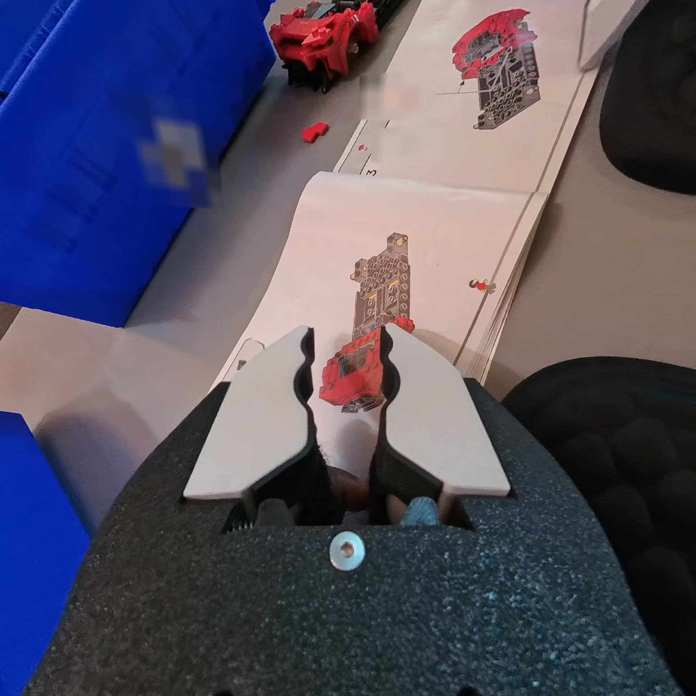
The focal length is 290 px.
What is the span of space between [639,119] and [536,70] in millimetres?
73

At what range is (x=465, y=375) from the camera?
0.129 meters

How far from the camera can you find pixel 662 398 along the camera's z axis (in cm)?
9.1

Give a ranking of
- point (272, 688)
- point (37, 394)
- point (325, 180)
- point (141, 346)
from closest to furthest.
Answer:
point (272, 688), point (325, 180), point (141, 346), point (37, 394)

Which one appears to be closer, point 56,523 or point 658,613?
point 658,613

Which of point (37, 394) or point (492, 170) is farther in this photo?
point (37, 394)

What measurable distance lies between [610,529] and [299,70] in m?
0.328

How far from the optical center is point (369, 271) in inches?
6.35

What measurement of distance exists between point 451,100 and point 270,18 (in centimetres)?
25.9

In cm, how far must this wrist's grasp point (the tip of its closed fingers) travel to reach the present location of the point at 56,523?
19.5

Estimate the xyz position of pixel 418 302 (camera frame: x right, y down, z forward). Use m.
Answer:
(0.035, -0.023, 0.146)

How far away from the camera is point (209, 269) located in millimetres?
213

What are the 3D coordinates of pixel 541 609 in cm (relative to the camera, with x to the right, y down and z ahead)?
(2.9, 3.9, 4.3)

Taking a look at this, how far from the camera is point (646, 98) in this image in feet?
0.401

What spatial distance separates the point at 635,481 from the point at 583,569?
5.9 centimetres

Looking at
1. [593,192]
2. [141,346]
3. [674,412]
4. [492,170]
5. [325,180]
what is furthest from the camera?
[141,346]

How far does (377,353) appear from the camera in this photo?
0.479ft

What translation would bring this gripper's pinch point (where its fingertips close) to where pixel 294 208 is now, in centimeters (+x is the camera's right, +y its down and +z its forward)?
(-3.6, -8.7, 5.6)

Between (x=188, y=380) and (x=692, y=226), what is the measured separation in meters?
0.260

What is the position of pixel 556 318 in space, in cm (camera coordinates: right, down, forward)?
(8.9, -1.3, 12.4)

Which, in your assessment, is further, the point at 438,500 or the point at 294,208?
the point at 294,208

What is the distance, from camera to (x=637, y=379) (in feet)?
0.317

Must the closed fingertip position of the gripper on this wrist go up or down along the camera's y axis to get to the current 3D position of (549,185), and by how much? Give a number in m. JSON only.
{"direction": "up", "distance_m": 0.069}

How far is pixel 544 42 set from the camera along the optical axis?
6.57 inches

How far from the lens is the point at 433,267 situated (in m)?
0.148

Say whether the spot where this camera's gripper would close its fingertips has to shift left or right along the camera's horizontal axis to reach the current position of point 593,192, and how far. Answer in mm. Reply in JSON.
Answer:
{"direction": "right", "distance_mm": 113}

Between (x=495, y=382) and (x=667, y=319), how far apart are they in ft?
0.213
